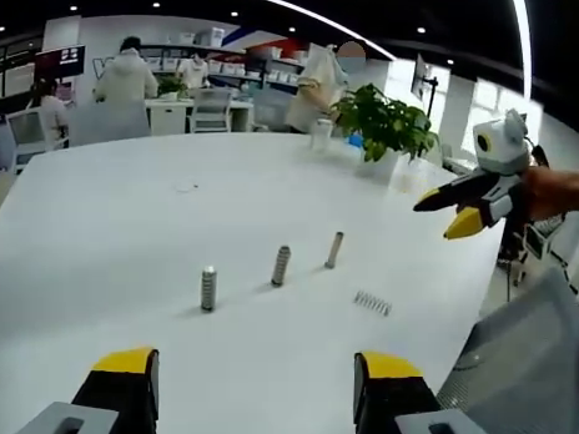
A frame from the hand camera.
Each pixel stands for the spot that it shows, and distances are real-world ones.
The spot at (160, 65) and the spot at (44, 328) are 5.926 meters apart.
The spot at (245, 142) and the spot at (429, 231) are 0.798 meters apart.
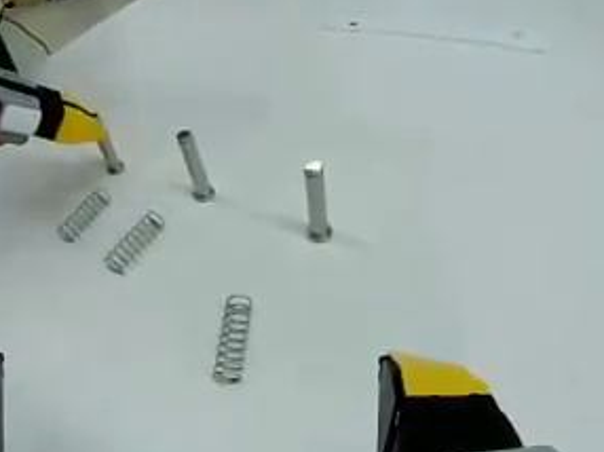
The spot at (127, 32) and the spot at (208, 186) are 0.471 meters apart.
The spot at (36, 281) and the spot at (387, 58) are 0.412 meters apart.
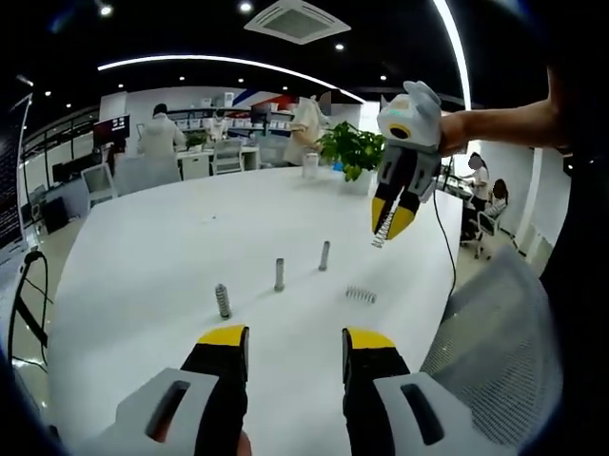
The spot at (189, 178) and the spot at (197, 224) are 2.619 meters apart.
The spot at (438, 249) and the spot at (421, 262) are 0.137 meters apart.
